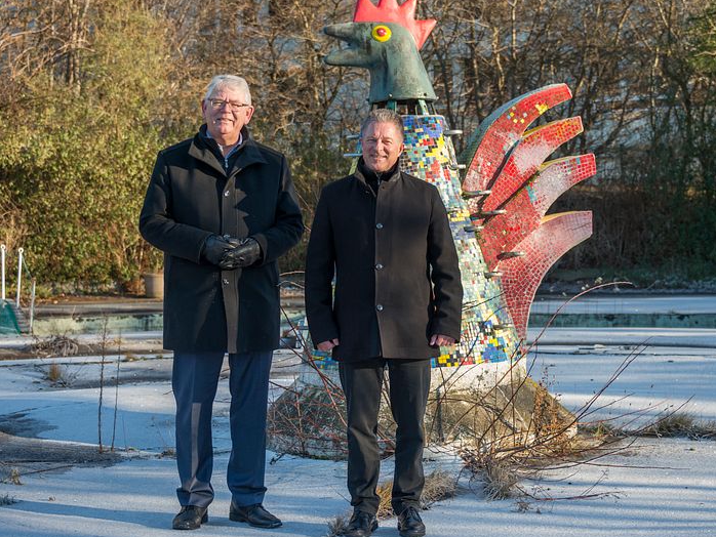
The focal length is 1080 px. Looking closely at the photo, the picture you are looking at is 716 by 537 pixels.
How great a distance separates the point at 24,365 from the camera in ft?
35.1

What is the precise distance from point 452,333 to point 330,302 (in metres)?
0.54

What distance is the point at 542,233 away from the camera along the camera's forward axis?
264 inches

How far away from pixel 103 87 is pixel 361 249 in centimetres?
1977

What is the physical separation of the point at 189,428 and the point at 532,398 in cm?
242

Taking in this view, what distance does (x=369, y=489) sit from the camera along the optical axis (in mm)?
4555

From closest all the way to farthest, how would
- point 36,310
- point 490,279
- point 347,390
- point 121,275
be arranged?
point 347,390
point 490,279
point 36,310
point 121,275

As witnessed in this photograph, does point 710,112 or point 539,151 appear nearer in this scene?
point 539,151

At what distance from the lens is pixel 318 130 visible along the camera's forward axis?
25.0 metres

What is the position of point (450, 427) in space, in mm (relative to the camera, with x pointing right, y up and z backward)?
(515, -885, -5996)

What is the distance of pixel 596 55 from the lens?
78.1 feet

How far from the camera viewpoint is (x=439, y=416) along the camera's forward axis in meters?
6.01

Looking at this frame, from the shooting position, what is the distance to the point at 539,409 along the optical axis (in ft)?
20.6

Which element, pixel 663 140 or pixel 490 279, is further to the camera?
pixel 663 140

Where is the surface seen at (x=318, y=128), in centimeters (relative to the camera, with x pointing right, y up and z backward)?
(-92, 328, -2525)

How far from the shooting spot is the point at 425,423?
600 centimetres

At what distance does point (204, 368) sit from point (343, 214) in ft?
3.01

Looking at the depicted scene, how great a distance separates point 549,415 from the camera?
20.7ft

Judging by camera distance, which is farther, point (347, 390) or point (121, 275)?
point (121, 275)

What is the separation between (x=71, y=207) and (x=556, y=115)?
35.4 ft

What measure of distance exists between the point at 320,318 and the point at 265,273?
0.39 metres

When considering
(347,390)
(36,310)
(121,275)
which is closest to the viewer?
(347,390)

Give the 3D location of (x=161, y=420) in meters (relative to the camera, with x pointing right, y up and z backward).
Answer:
(-1.37, -1.06, -7.50)
